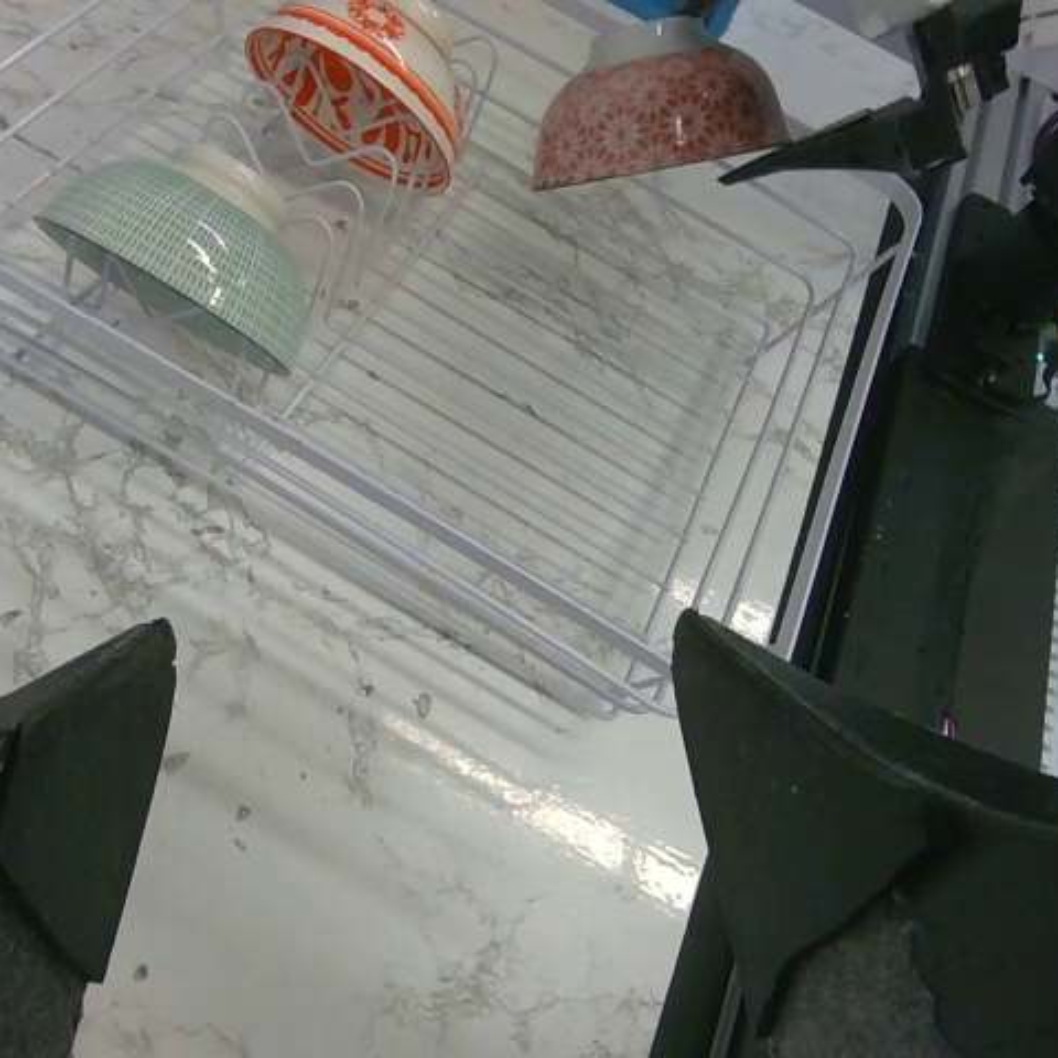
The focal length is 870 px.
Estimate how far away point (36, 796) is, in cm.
9.7
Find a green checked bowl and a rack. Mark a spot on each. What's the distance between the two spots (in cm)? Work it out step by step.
Green checked bowl: pixel (190, 236), depth ≈ 30.0 cm
Rack: pixel (543, 428), depth ≈ 45.0 cm
Gap across the image ≈ 15.0 cm
Depth gap = 45.0 - 30.0 = 15.0 cm
Total distance = √(gap across the image² + depth gap²) = √(15.0² + 15.0²) = 21.2 cm
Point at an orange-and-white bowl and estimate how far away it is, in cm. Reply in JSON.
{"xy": [362, 67], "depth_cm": 36.2}
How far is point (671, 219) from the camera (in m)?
0.55
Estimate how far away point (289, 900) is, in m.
0.33
